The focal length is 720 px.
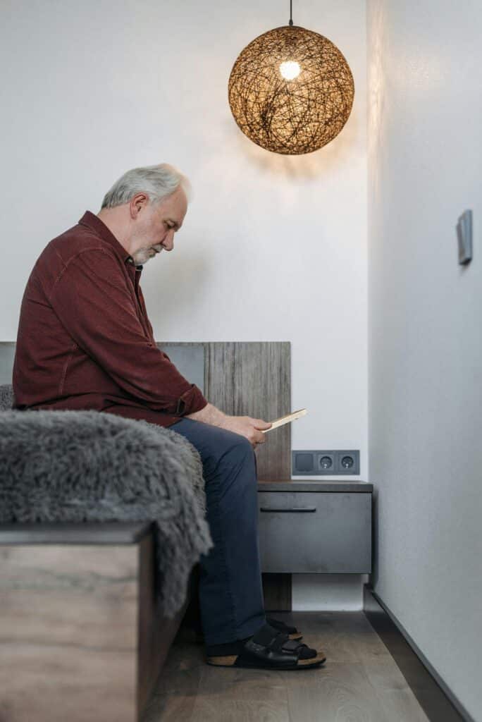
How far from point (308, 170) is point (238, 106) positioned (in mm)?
362

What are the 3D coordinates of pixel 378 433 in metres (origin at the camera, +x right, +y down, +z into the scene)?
(0.45, 0.23, 2.32)

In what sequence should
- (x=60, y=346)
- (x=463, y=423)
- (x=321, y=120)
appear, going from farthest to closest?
(x=321, y=120) → (x=60, y=346) → (x=463, y=423)

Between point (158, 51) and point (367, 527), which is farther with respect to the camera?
point (158, 51)

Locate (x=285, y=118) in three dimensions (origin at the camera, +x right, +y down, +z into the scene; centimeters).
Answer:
(15, -82, 244)

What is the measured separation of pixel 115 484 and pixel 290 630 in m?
1.22

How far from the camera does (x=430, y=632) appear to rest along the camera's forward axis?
154cm

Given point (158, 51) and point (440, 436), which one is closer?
point (440, 436)

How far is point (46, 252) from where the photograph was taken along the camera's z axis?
5.84 ft

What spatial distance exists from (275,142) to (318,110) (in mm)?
181

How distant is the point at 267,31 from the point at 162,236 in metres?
1.11

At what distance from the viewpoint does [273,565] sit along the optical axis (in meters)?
2.25

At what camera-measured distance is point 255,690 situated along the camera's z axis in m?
1.60

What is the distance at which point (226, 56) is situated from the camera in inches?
107

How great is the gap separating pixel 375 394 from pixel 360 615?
0.75m

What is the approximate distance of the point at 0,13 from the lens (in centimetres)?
274

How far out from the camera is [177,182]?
2.04 meters

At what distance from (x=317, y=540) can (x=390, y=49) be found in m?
1.52

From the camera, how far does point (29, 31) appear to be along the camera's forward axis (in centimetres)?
273

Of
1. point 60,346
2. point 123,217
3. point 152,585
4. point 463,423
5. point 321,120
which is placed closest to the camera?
point 152,585

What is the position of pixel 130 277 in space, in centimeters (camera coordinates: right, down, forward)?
(-30, -23, 198)

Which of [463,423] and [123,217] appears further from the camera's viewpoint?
[123,217]

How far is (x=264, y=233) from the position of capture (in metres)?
2.65
